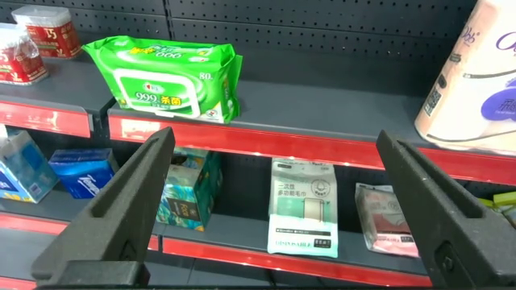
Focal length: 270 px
A ruler laid along the green pack would read about 0.173 m.
The green pack appears at a camera distance of 0.320 m.
The width of the green pack is 0.099 m.
